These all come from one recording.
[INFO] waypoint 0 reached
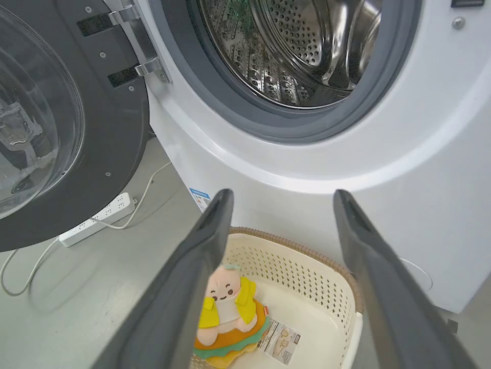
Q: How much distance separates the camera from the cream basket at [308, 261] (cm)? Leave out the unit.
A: 42.1
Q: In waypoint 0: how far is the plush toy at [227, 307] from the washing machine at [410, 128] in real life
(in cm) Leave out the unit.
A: 37.7
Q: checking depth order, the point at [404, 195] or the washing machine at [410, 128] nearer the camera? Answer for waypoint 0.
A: washing machine at [410, 128]
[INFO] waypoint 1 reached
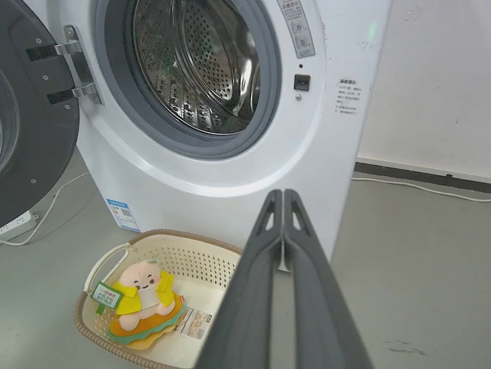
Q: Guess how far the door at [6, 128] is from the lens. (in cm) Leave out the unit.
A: 44.0
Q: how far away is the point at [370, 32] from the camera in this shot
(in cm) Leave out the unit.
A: 27.2
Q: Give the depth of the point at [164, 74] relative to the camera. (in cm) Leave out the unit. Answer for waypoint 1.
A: 60.5
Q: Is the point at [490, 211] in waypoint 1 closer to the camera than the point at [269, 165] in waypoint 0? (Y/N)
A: N
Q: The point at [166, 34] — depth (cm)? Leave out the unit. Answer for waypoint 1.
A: 58.5
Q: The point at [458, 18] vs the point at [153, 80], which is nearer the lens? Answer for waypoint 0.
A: point at [458, 18]
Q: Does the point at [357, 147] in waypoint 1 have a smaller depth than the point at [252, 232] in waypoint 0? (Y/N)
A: Y
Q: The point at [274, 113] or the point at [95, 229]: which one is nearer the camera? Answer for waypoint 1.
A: point at [274, 113]
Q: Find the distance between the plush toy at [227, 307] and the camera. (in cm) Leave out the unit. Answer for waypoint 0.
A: 42.0
